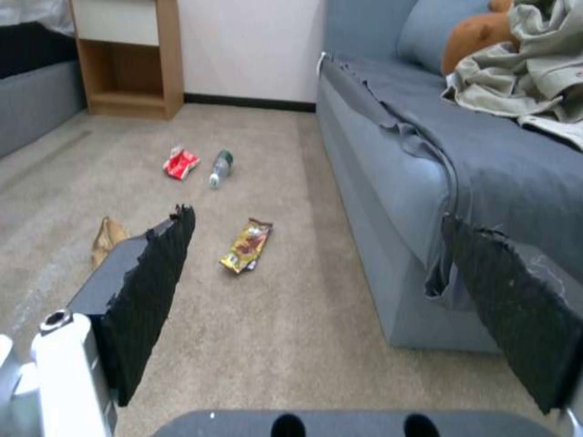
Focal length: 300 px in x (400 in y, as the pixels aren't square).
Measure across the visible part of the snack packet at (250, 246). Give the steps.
Real span ≈ 7.8 cm
Edges: (237, 237), (260, 253)
Apparent span = √((260 − 237)² + (253 − 237)²) = 28 px
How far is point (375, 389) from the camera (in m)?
0.532
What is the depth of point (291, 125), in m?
1.671
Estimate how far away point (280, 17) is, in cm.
169.3
